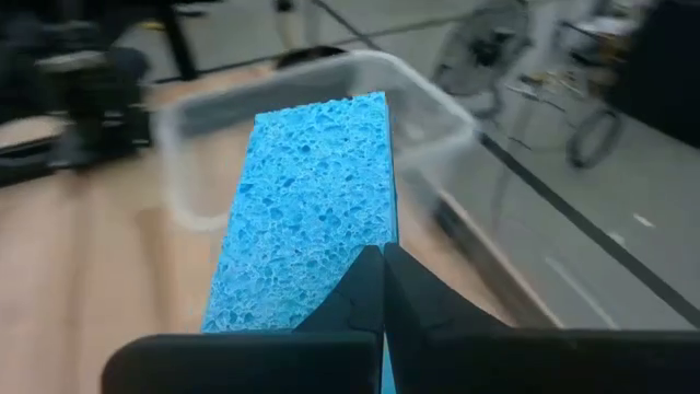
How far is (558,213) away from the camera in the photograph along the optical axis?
1.486 metres

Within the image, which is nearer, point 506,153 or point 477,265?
point 477,265

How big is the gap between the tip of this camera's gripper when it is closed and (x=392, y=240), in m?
0.009

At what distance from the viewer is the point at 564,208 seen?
59.49 inches

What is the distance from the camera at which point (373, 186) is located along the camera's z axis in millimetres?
129

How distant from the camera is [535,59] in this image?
2.403 meters

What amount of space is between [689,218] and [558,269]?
0.673 m

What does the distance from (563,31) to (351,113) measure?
3.170 meters

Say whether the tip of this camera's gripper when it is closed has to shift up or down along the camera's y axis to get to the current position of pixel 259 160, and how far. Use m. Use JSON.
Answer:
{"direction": "up", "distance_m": 0.035}

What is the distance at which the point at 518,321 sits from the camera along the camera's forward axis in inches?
12.96

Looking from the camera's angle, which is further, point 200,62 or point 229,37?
point 229,37

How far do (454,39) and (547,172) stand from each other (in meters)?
0.778

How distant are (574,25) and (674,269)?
1.972 metres

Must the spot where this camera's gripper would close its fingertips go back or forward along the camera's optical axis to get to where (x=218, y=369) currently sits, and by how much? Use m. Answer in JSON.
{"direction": "back", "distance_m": 0.074}

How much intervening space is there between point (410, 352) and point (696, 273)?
1.757 m

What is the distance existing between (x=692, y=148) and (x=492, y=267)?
2123 mm

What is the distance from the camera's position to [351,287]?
7.5 cm

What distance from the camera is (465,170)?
169.6 cm

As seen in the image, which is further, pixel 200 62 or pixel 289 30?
pixel 200 62

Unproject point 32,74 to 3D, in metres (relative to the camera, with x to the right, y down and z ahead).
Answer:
(-0.275, -0.109, 0.308)

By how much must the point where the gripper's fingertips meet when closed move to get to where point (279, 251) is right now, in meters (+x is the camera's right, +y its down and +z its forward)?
(-0.034, -0.001, 0.011)

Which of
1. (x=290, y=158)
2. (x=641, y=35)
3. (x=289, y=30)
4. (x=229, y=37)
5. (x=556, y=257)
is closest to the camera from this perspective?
(x=290, y=158)

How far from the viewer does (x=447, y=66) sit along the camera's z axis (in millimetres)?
1821

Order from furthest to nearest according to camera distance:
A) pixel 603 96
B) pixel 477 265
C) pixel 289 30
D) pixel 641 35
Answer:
pixel 603 96 > pixel 641 35 > pixel 289 30 > pixel 477 265

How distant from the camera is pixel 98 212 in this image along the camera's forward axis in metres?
0.445

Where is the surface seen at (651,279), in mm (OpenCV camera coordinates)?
(1099, 288, 1268)

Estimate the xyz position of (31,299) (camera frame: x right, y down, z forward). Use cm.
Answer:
(-32.8, 10.3, 36.5)
